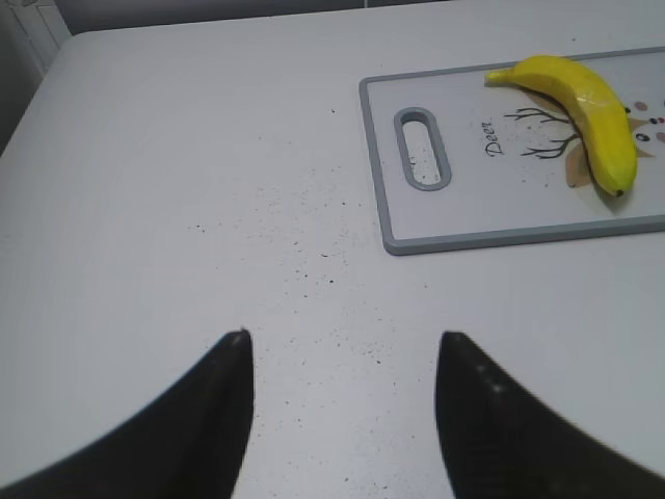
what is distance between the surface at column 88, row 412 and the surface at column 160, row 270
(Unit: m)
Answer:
0.114 meters
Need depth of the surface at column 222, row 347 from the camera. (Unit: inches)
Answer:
4.2 inches
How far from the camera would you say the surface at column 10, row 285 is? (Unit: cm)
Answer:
41.0 centimeters
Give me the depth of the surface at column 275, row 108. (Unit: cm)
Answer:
52.8 centimeters
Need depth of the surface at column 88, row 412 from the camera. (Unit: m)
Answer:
0.340 meters
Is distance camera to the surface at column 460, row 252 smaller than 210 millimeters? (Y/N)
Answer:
N
